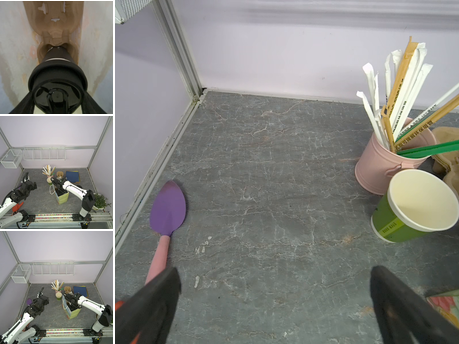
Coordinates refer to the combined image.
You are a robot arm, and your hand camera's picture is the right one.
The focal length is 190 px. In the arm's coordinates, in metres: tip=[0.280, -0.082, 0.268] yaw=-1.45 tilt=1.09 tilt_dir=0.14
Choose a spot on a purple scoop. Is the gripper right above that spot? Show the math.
Purple scoop: at (167, 208)
Where the gripper would land: (272, 306)
Offset right in the image: about -0.213 m
Offset up in the image: about 0.158 m
Image right, in the arm's axes = (cos(yaw), sin(yaw)) = (cos(-1.45), sin(-1.45)) = (0.121, -0.993)
Image up, in the arm's axes = (-sin(yaw), cos(yaw)) = (0.993, 0.121)
Move = offset right * image right + offset up * image up = -0.213 * (0.121, -0.993) + 0.158 * (0.993, 0.121) = (0.131, 0.231) m
Target = tip + move = (0.280, -0.082) + (0.131, 0.231) = (0.411, 0.149) m
Length of the move = sqrt(0.131^2 + 0.231^2) = 0.266 m
Lined up (within 0.02 m)? 0.266 >= 0.02, so no
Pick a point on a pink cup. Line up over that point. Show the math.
Pink cup: at (379, 167)
Where the gripper would land: (272, 306)
Offset right in the image: about 0.192 m
Offset up in the image: about 0.190 m
Image right, in the arm's axes = (cos(yaw), sin(yaw)) = (cos(-1.45), sin(-1.45)) = (0.121, -0.993)
Image up, in the arm's axes = (-sin(yaw), cos(yaw)) = (0.993, 0.121)
Move = offset right * image right + offset up * image up = 0.192 * (0.121, -0.993) + 0.190 * (0.993, 0.121) = (0.212, -0.168) m
Target = tip + move = (0.280, -0.082) + (0.212, -0.168) = (0.492, -0.250) m
Length of the move = sqrt(0.212^2 + (-0.168)^2) = 0.270 m
Already lined up (within 0.02 m)? 0.270 >= 0.02, so no
